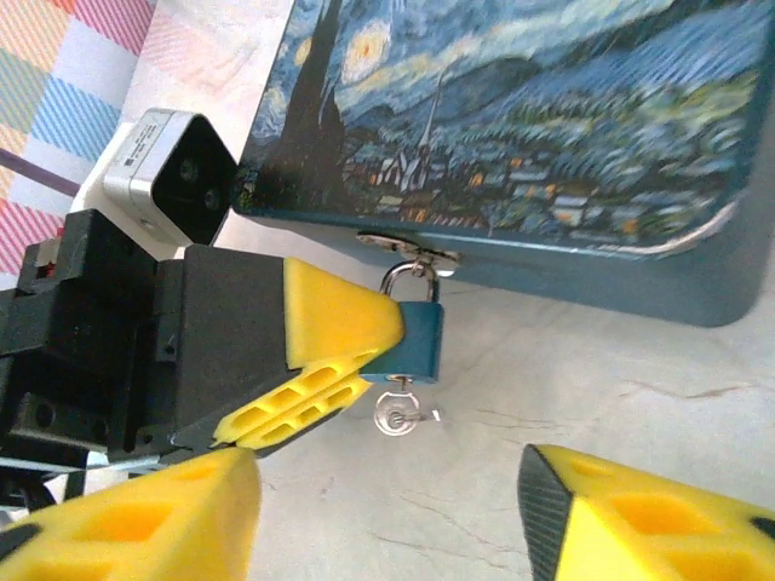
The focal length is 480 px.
### Q: how far are the fingertips from the tin at (545,122)?
Close to 8.2 cm.

### how far do the fingers have to go forward to get to the blue padlock at (422,345)
Roughly 5.4 cm ahead of the tips.

### The blue padlock at (422,345) — left of the gripper or not? Reply YES or NO.
NO

